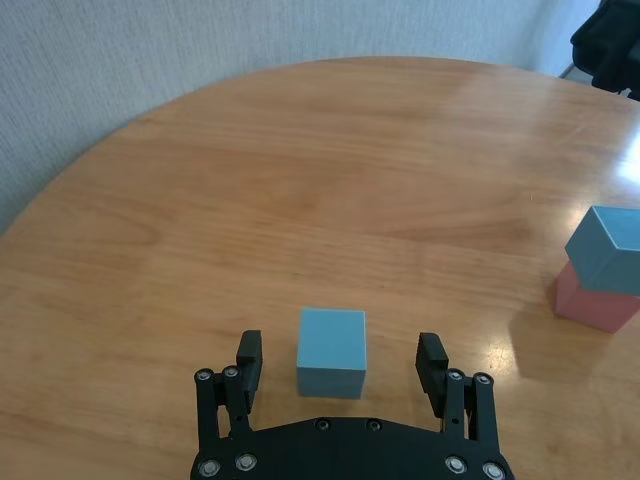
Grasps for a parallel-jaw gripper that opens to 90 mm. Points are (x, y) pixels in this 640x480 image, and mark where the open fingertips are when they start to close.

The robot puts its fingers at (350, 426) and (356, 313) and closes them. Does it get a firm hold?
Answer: Yes

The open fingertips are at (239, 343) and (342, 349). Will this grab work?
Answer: No

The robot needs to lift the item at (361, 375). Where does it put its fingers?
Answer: [[277, 361], [384, 364]]

